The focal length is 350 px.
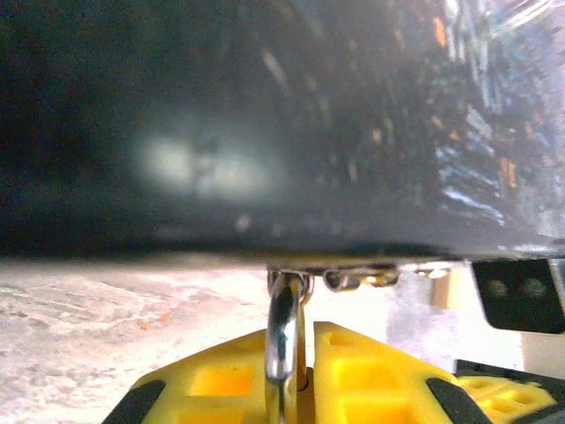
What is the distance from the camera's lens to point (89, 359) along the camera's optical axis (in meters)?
0.112

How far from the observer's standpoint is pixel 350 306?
202 millimetres

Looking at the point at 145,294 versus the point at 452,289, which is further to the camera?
the point at 452,289

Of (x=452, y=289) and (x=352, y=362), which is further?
(x=452, y=289)

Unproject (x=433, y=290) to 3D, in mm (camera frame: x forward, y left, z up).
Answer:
(275, -122, -62)

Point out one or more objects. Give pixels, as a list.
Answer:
- padlock [284,336]
- dark box [265,132]

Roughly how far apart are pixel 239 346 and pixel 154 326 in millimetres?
66

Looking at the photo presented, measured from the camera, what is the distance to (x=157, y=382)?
0.062 metres

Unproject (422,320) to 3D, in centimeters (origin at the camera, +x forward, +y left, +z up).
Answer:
(26.7, -11.0, -8.4)

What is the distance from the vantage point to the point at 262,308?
0.166 meters

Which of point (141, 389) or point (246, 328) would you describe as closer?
point (141, 389)

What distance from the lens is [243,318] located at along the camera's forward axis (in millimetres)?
158

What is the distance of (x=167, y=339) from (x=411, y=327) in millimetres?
191

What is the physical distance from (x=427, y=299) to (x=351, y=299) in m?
0.102

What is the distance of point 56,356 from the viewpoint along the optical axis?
10.5 cm

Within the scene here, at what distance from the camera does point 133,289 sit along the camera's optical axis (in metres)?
0.121

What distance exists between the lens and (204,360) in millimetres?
70

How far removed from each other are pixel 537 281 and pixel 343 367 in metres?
0.130
